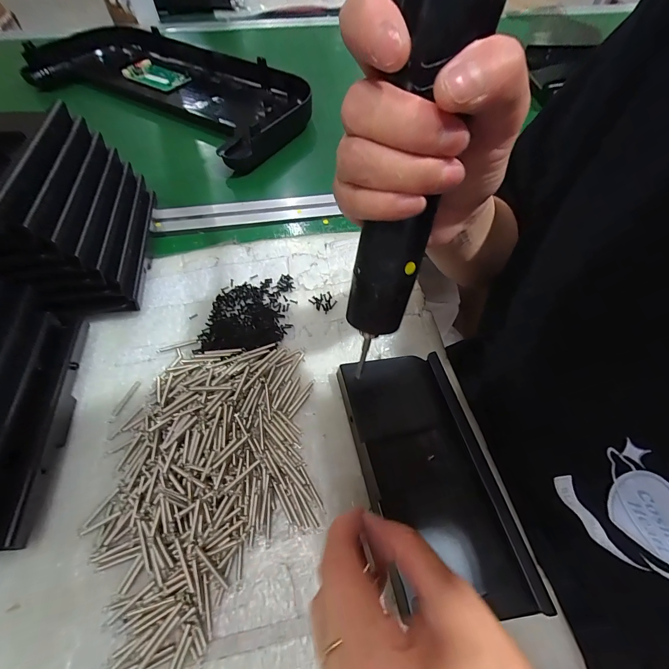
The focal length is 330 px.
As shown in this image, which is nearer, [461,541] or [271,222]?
[461,541]

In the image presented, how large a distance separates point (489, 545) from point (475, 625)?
9.0 centimetres

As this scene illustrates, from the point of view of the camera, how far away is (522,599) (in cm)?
19.5

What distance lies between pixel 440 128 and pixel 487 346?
0.648ft

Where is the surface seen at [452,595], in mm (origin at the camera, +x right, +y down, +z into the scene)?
(49, 108, 138)

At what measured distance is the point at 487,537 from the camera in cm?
21.0

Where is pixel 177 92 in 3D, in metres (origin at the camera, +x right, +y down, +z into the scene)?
(-0.267, -0.411, 0.566)

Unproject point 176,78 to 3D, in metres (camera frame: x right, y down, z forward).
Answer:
(-0.271, -0.439, 0.571)

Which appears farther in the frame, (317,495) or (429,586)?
(317,495)

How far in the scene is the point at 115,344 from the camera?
29.9 centimetres

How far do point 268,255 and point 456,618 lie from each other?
323 millimetres

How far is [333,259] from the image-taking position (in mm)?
358

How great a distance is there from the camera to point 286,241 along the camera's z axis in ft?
1.215

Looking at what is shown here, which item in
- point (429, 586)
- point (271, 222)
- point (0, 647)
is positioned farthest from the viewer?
point (271, 222)

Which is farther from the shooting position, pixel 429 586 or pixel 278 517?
pixel 278 517

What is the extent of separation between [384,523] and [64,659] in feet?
0.661

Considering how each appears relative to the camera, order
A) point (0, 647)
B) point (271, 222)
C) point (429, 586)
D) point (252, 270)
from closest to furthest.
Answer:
point (429, 586), point (0, 647), point (252, 270), point (271, 222)

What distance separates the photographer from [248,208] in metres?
0.411

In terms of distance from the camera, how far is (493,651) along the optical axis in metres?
0.124

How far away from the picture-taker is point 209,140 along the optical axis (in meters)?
0.477

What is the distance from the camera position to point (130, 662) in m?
0.187

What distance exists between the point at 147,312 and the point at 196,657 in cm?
25.9

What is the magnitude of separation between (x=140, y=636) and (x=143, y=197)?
380 millimetres
